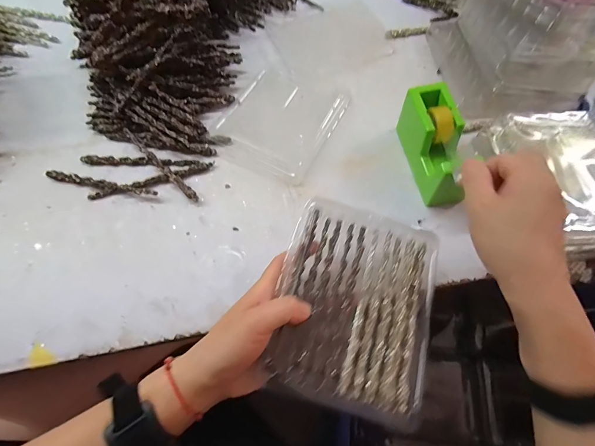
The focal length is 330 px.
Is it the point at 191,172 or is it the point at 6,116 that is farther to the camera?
the point at 6,116

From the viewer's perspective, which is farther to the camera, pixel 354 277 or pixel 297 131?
pixel 297 131

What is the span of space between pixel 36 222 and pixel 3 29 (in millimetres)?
366

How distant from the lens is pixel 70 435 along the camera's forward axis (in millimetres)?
264

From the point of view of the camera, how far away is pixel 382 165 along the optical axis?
44.1cm

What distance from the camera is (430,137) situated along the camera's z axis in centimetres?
37.8

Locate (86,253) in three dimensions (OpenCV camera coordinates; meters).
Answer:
(-0.244, 0.034, 0.397)

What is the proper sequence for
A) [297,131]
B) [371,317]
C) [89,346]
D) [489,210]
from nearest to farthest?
[489,210] → [371,317] → [89,346] → [297,131]

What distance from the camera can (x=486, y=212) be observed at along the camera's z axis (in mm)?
260

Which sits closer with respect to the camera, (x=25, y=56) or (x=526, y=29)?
(x=526, y=29)

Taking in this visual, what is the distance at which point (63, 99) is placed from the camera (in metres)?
0.489

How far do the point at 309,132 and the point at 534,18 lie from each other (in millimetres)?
374

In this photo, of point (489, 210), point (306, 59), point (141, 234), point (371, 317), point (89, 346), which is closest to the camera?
point (489, 210)

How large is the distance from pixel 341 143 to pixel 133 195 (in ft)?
0.924

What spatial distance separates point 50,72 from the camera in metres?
0.519

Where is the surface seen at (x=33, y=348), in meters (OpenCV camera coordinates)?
(-0.269, 0.127, 0.354)

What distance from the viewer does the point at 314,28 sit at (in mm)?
552

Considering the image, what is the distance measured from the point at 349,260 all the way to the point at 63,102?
470mm

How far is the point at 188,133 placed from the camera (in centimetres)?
45.0

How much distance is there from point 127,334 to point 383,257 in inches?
10.95

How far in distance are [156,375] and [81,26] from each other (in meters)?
0.447

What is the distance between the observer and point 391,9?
0.569 metres

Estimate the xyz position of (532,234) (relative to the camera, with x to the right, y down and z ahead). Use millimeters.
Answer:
(174, 8, 238)
